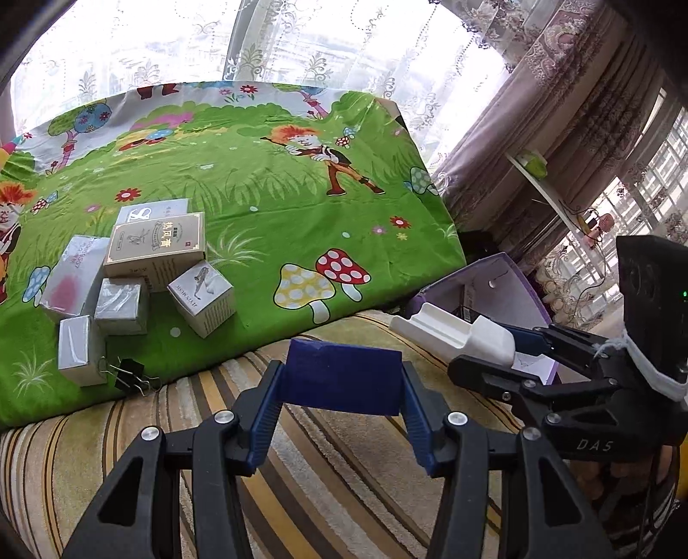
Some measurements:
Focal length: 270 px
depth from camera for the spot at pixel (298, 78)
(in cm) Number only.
53.4
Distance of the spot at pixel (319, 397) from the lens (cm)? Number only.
10.3
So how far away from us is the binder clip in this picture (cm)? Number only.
15.1
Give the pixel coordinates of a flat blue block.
(344, 380)
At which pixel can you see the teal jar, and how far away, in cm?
not in view
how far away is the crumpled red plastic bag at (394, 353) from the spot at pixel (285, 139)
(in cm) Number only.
not in view
